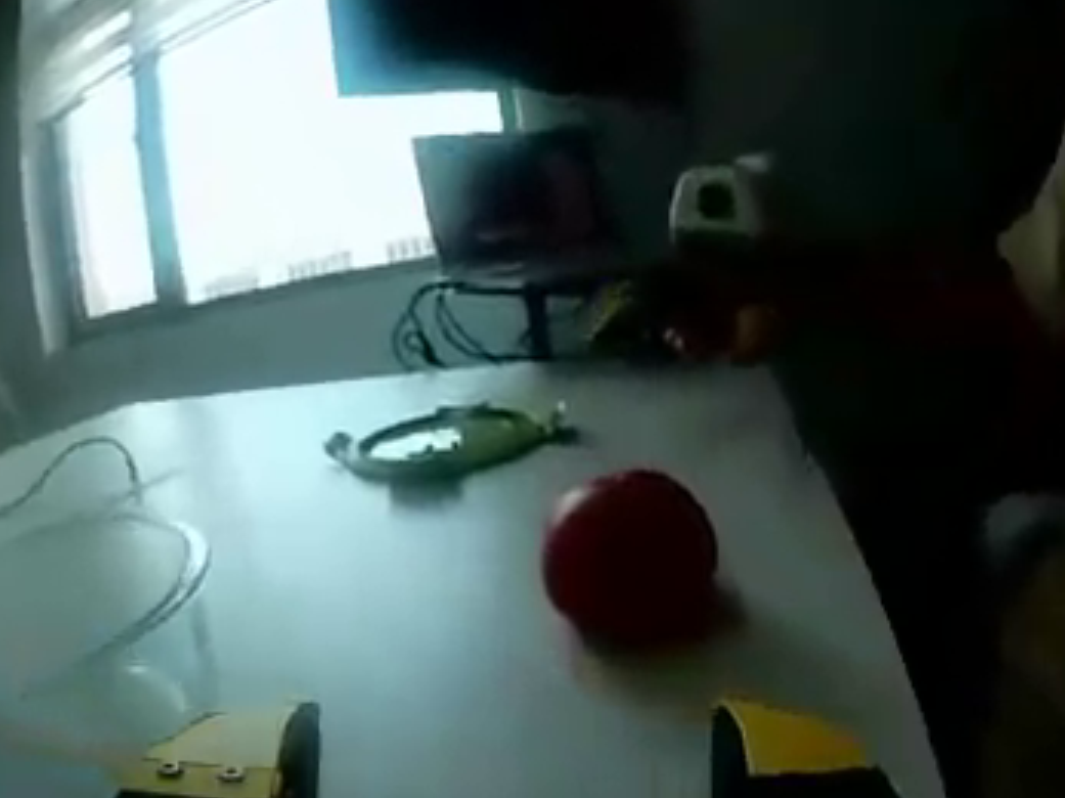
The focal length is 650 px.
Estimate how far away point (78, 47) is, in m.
1.579
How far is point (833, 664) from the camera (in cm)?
19.1
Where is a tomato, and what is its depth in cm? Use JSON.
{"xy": [633, 544], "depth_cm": 22.5}
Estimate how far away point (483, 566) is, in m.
0.316
